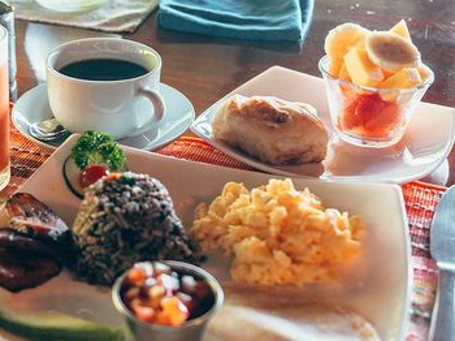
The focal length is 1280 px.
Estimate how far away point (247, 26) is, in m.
1.253
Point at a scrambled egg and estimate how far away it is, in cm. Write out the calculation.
Position in the image: (277, 234)
Edge pixels: (195, 219), (359, 249)
Size in the image = sqrt((359 - 195)**2 + (249 - 219)**2) = 167 px
True size ~ 10.8 cm
Depth = focal length * true size / size in the image = 1280 * 10.8 / 167 = 82.8 cm
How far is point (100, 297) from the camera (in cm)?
80.1
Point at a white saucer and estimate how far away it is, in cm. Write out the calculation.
Position in the image: (144, 141)
Edge pixels: (12, 112), (191, 121)
Size in the image = sqrt((191 - 12)**2 + (121 - 112)**2) = 179 px
True size ~ 14.4 cm
Depth = focal length * true size / size in the image = 1280 * 14.4 / 179 = 103.0 cm
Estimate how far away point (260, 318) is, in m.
0.765
